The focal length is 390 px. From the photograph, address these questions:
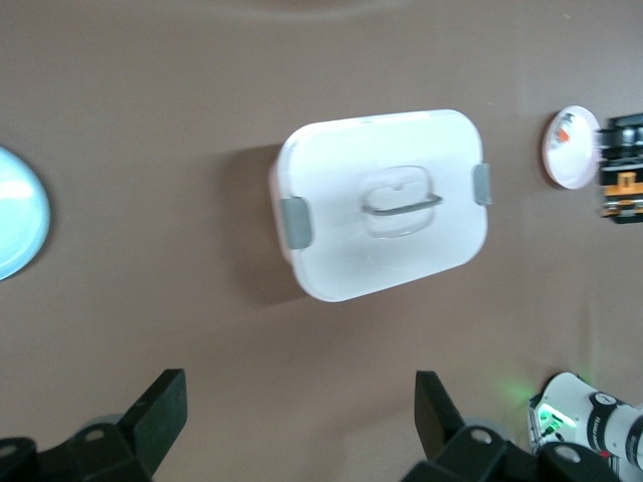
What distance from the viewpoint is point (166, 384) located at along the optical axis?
137mm

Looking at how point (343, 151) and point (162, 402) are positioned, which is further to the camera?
point (343, 151)

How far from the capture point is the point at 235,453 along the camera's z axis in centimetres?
66.0

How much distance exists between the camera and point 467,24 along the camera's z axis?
0.751 metres

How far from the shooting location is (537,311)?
0.929 meters

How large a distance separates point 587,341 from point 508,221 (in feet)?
1.498

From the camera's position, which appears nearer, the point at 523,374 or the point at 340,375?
the point at 340,375

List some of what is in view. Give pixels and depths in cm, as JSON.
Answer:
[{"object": "box", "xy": [342, 250], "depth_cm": 52.3}, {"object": "switch", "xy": [625, 187], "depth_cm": 37.9}]

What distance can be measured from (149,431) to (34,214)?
0.507 metres

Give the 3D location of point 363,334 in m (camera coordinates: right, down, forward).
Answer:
(0.073, 0.170, 0.737)

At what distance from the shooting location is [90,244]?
539 millimetres

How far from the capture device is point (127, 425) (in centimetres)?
11.5

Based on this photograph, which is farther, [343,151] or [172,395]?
[343,151]

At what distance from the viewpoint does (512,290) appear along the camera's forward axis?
0.887 meters

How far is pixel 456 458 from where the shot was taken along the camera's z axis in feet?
0.313

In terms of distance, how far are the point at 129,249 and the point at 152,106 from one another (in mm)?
207

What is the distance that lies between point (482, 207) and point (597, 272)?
62.1 cm

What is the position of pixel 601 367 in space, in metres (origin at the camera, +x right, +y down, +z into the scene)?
(0.763, 0.336, 1.063)
